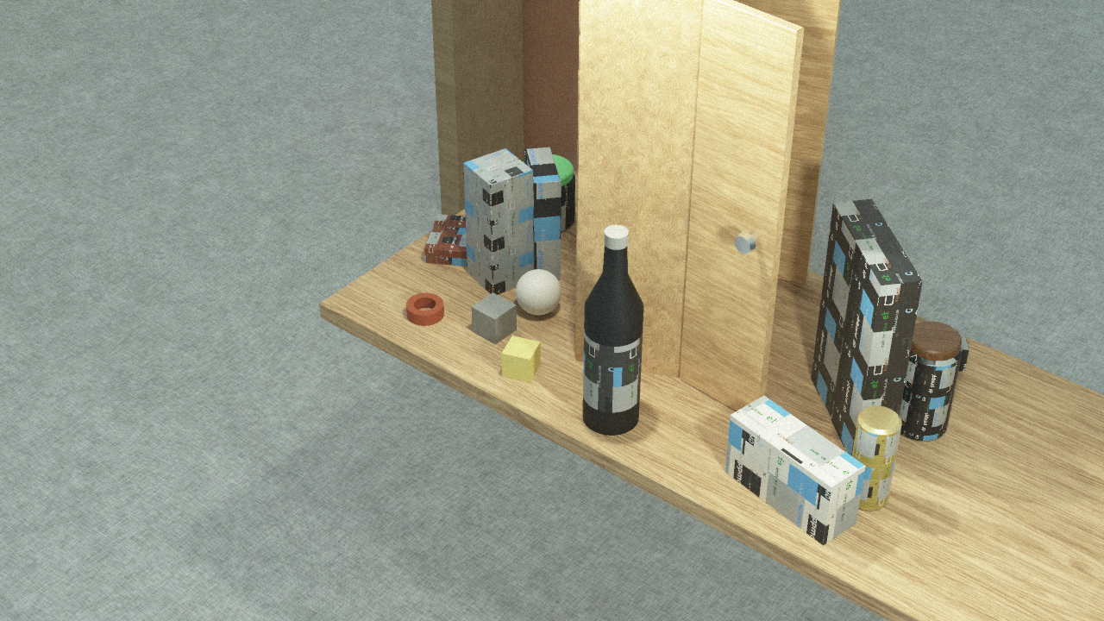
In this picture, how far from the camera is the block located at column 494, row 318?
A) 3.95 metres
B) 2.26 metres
B) 2.26 metres
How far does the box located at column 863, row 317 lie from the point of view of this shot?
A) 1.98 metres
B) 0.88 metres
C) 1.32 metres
A) 1.98 metres
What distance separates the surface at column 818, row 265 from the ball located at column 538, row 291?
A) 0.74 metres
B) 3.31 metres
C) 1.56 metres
C) 1.56 metres
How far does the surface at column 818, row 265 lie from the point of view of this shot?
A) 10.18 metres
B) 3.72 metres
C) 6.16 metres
B) 3.72 metres
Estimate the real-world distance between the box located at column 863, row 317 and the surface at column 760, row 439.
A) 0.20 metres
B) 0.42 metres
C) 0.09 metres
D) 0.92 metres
A) 0.20 metres
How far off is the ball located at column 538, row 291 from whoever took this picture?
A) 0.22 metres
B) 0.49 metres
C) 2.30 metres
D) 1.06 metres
C) 2.30 metres
